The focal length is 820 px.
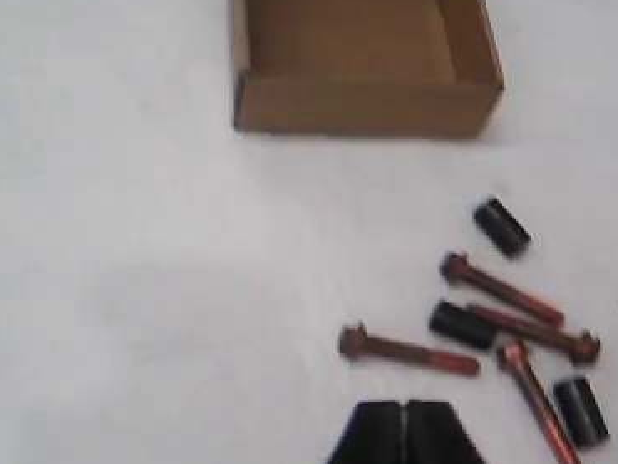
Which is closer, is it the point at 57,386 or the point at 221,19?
the point at 57,386

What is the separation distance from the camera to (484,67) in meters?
0.490

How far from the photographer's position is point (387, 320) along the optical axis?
0.434 meters

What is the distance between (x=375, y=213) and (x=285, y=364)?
4.22 inches

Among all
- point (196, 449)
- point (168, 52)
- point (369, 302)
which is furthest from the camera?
point (168, 52)

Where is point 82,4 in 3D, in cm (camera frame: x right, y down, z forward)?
(-13.5, -13.7, 52.0)

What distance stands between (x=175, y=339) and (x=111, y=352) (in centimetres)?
2.9

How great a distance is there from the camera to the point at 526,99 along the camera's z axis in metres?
0.539

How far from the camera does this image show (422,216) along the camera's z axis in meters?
0.474

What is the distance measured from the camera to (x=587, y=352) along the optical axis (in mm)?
429

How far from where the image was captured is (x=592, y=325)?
452 millimetres

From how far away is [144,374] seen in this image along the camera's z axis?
1.317ft

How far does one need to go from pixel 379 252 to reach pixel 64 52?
0.216 m

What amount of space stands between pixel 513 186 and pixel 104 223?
0.778 feet

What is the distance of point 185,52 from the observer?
512 millimetres

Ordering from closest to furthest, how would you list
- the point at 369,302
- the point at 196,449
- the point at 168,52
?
1. the point at 196,449
2. the point at 369,302
3. the point at 168,52

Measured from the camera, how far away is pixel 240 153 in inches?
18.83

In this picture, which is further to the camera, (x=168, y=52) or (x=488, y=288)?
(x=168, y=52)

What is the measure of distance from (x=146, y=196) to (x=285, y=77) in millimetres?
98

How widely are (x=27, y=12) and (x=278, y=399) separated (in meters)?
0.279

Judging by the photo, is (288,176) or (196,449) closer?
(196,449)

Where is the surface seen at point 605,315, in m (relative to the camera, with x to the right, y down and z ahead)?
(0.168, 0.048, 0.456)

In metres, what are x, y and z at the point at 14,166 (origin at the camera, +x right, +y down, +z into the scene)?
(-0.152, -0.034, 0.452)
